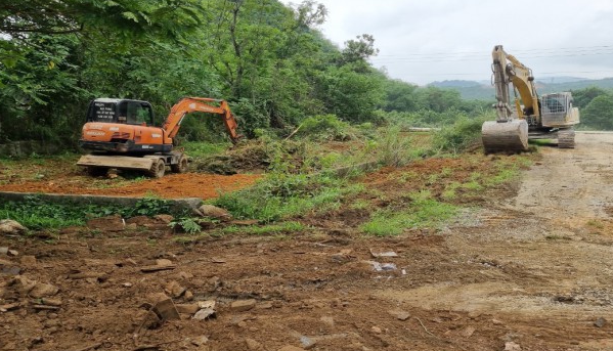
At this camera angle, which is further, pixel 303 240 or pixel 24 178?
pixel 24 178

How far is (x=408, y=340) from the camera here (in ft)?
12.2

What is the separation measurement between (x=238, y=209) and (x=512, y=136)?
397 inches

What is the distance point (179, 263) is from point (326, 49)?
51.5m

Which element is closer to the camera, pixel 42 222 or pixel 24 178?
pixel 42 222

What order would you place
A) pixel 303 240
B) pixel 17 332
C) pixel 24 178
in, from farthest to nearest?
pixel 24 178 > pixel 303 240 > pixel 17 332

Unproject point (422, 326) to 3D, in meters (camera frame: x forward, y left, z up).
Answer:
(3.97, -0.98, -1.28)

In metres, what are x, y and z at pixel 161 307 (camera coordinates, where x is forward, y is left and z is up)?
(4.03, 1.23, -1.12)

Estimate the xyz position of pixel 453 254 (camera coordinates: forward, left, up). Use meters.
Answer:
(5.97, -1.87, -1.00)

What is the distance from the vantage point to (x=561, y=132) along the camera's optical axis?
58.3 feet

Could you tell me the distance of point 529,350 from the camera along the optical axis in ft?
11.6

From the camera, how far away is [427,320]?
4.10 metres

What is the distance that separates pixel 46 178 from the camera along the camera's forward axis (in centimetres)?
1190

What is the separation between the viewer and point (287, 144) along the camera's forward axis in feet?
50.3

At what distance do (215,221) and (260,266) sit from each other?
2.32 meters

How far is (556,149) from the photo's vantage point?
17554mm

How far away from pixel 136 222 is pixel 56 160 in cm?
966

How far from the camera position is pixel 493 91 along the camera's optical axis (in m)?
16.1

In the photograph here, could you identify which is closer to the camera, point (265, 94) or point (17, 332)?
point (17, 332)

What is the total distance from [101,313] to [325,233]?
3.56 metres

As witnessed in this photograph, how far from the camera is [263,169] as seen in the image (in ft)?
47.8

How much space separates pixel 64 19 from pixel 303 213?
4.61 m

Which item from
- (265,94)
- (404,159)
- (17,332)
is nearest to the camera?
(17,332)
